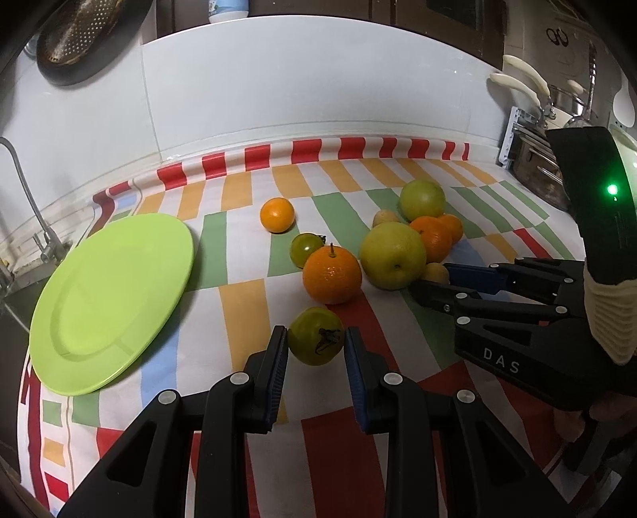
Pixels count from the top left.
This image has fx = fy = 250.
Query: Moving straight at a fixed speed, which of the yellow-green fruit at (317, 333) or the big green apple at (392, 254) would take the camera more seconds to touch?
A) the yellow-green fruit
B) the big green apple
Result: B)
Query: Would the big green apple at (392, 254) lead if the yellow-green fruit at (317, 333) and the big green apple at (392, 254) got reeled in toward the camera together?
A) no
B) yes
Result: A)
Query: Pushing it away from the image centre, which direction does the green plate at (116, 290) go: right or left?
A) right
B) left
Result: B)
